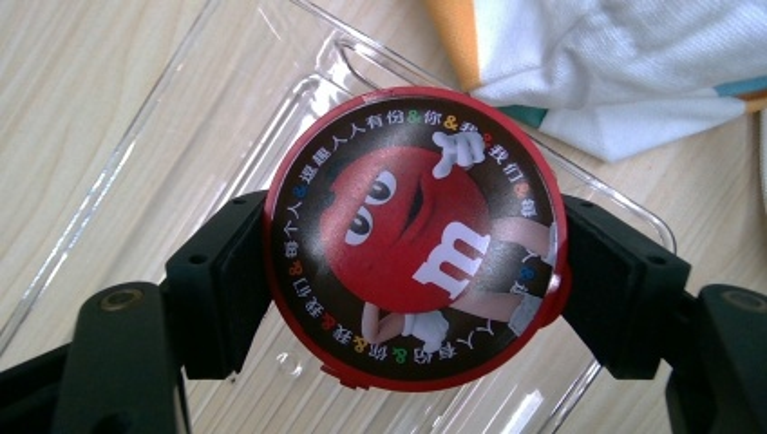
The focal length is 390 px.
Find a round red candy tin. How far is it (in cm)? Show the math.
Position in the image: (413, 221)
Edge pixels: (415, 87), (415, 389)
Apparent size = 389 − 87 = 302 px
Physical size ≈ 6.0 cm
Depth = focal length × physical size ÷ apparent size = 390 × 6.0 ÷ 302 = 7.7 cm
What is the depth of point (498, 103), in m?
0.15
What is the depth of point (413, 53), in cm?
19.3
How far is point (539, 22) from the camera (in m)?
0.13
